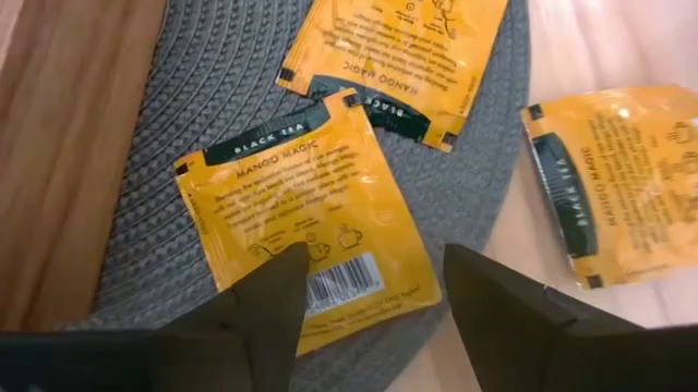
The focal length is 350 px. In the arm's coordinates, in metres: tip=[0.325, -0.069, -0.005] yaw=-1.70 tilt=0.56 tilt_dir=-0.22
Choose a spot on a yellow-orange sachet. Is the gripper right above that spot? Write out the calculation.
Yellow-orange sachet: pixel (293, 228)
Going straight down, the gripper lands at: (380, 258)
Gap right in the image ≈ -0.026 m
Gap up in the image ≈ 0.010 m
Image right, in the arm's axes = (cos(yaw), sin(yaw)) = (cos(-1.70), sin(-1.70)) = (-0.129, -0.992)
Image up, in the arm's axes = (-sin(yaw), cos(yaw)) = (0.992, -0.129)
Move = gap right × image right + gap up × image up = -0.026 × (-0.129, -0.992) + 0.010 × (0.992, -0.129) = (0.013, 0.025) m
Goal = tip + move = (0.325, -0.069) + (0.013, 0.025) = (0.338, -0.044) m
Distance to move = √(0.013² + 0.025²) = 0.028 m
Lined up (within 0.02 m)? 0.028 ≥ 0.02, so no
